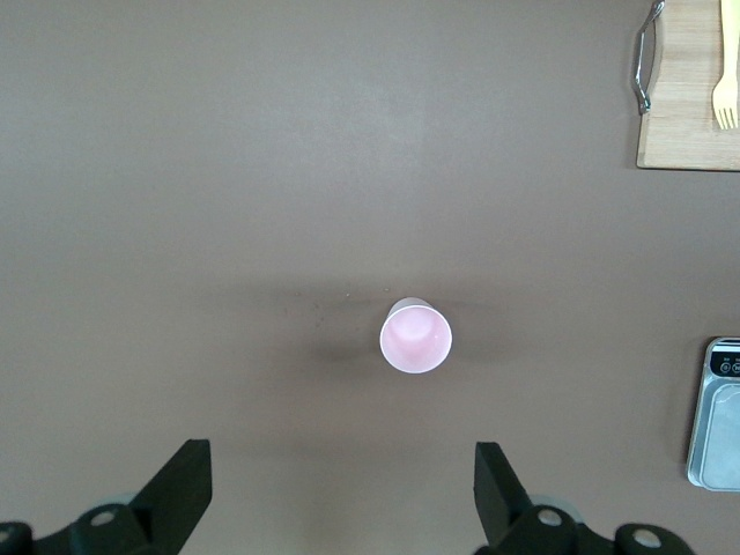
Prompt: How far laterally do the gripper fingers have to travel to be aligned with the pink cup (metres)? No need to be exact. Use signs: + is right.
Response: 0.06

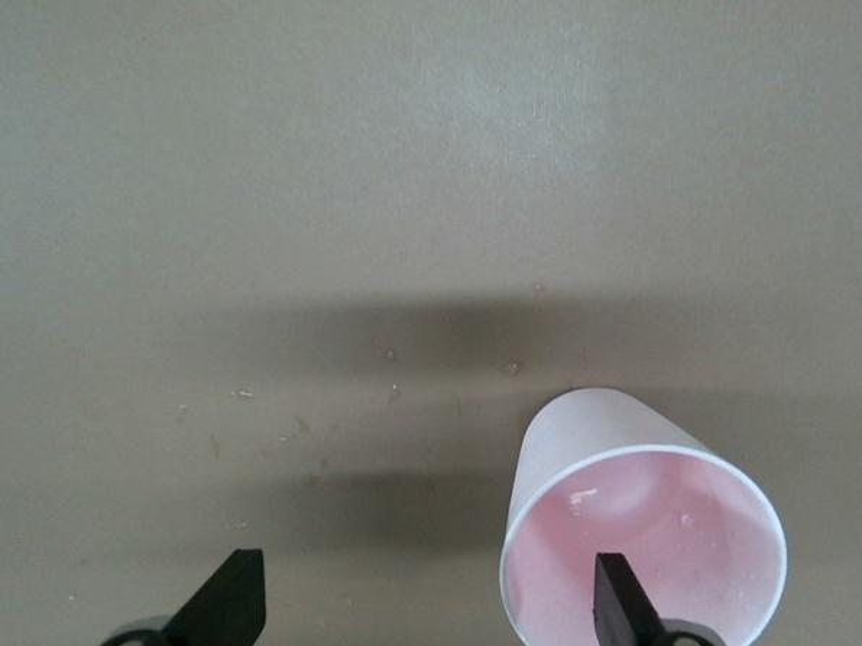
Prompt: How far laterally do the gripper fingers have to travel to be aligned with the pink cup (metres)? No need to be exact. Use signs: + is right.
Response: 0.07

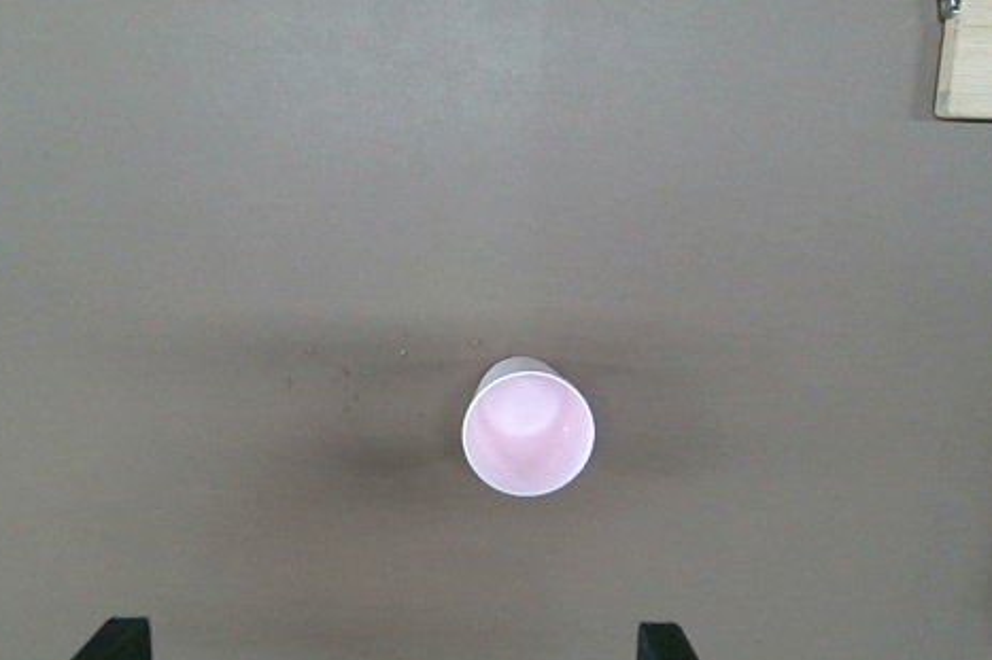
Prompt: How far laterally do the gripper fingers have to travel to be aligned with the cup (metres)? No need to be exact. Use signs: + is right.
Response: 0.06

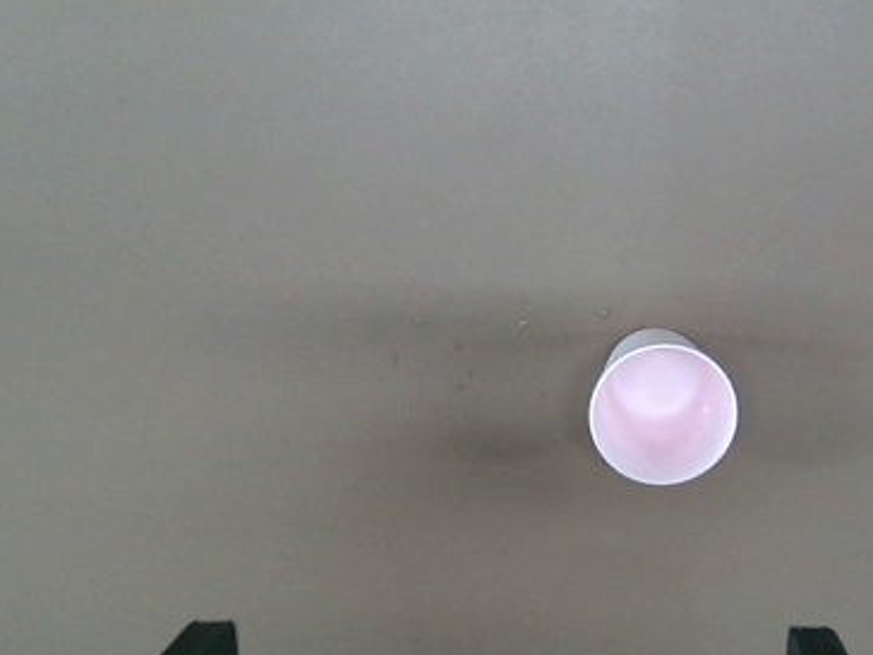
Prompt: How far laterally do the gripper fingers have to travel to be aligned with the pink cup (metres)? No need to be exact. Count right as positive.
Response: 0.06

